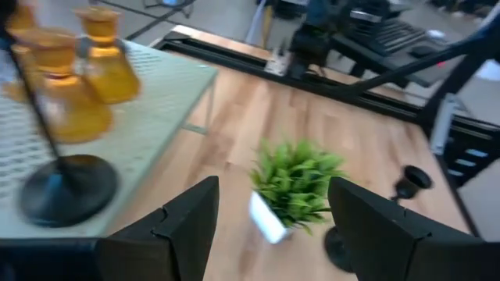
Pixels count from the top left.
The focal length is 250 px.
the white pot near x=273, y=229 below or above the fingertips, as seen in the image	Below
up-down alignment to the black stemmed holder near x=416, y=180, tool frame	Down: 7.5 centimetres
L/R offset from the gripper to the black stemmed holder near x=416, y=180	Right: 16.5 centimetres
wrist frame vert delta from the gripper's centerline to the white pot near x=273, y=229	Down: 16.3 centimetres
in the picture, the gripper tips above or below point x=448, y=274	Above
